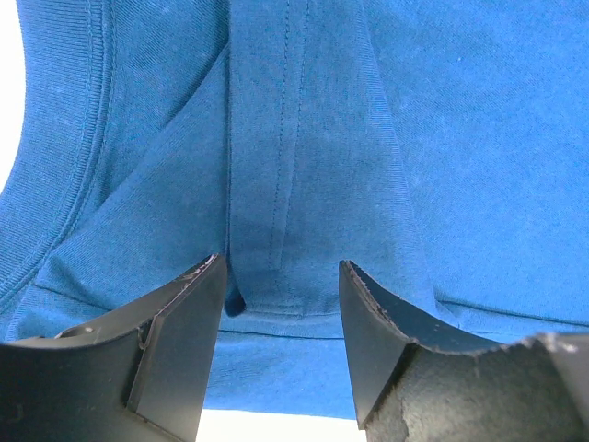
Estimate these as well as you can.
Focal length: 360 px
**Question:** Is the gripper going to be short of the blue cloth near x=403, y=137 even after moving 10cm in the direction it points? True or false?
**Answer:** False.

**Question:** Sideways adjustment for the blue cloth near x=403, y=137 in cm? Use a full sentence.
**Answer:** The arm's lateral step to align the jaws with the blue cloth near x=403, y=137 is 5.2cm right.

